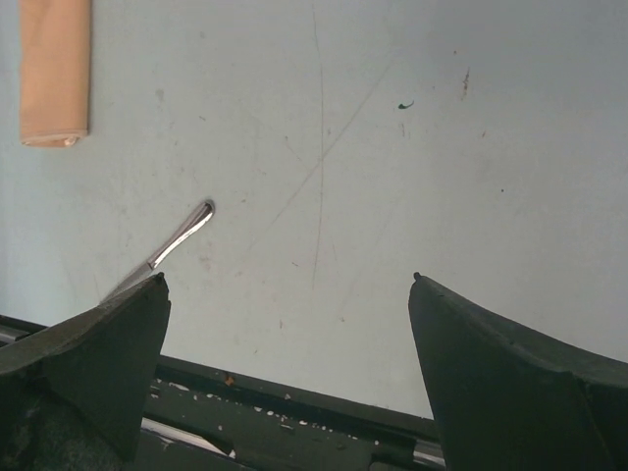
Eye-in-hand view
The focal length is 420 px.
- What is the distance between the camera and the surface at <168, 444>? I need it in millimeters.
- About 439 millimeters
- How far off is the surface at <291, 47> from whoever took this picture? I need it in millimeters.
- About 365 millimeters
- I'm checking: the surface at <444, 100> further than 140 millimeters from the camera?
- Yep
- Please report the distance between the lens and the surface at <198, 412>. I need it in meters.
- About 0.42 meters
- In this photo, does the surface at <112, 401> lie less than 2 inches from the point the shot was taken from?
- Nope
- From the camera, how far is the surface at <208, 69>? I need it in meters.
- About 0.39 meters
